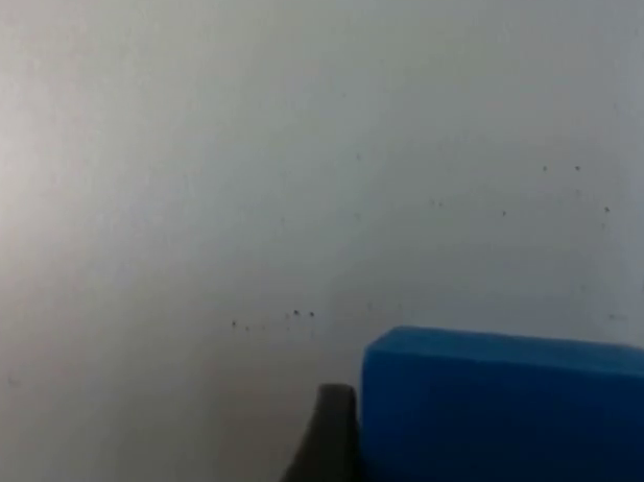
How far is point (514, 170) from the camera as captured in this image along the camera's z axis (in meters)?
0.142

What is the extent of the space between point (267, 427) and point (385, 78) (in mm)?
86

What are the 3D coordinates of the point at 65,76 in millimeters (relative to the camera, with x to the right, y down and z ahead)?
(-67, -43, 169)

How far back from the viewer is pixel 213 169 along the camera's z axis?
0.158 meters

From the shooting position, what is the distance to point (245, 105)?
0.517 feet

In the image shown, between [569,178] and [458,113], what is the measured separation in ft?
0.092

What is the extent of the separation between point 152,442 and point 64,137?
0.082m

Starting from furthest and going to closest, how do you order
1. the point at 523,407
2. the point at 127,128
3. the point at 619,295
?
1. the point at 127,128
2. the point at 619,295
3. the point at 523,407

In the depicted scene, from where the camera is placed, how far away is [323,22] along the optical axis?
15.5 cm

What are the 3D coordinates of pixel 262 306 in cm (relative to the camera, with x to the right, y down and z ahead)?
(-1.4, 1.6, 15.2)

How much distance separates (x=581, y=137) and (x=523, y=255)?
28 millimetres

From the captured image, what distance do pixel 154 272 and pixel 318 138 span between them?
5.3 centimetres

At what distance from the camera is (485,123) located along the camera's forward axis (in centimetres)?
14.5

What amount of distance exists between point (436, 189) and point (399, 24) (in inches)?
1.57

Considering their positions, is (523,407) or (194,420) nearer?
(523,407)

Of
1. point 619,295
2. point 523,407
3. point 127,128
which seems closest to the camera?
point 523,407

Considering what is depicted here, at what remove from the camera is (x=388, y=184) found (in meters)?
0.148

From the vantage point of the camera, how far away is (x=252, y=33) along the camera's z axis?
159 millimetres

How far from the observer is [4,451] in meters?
0.163

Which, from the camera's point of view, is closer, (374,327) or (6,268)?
(374,327)

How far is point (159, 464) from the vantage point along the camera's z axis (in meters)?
0.154

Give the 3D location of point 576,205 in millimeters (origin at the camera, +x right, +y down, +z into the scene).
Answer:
(55, -8, 139)
